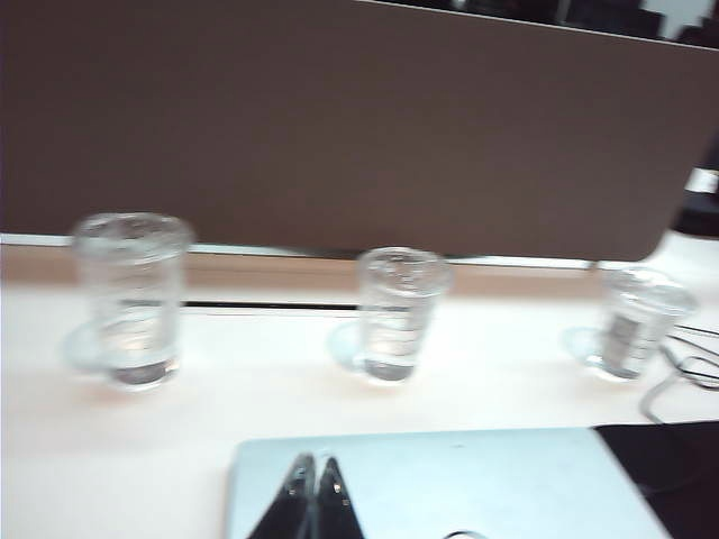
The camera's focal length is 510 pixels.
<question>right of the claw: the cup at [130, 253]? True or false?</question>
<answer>false</answer>
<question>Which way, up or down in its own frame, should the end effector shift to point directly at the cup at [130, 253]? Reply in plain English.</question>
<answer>Shift down.</answer>
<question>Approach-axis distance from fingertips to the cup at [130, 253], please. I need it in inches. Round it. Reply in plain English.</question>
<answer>Around 12 inches to go.</answer>
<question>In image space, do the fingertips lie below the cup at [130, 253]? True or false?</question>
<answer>True.</answer>
